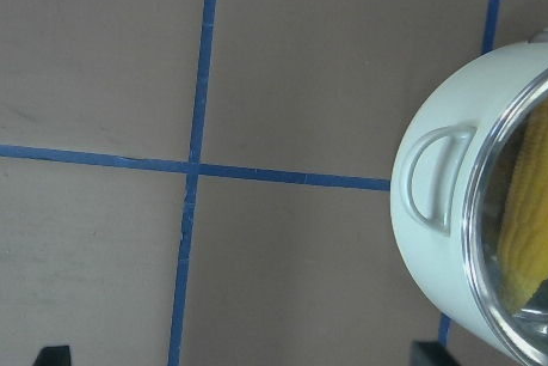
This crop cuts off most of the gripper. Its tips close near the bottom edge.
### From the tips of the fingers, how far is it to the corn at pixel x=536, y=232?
~343 mm

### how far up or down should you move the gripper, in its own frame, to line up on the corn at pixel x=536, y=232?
down: 24 mm

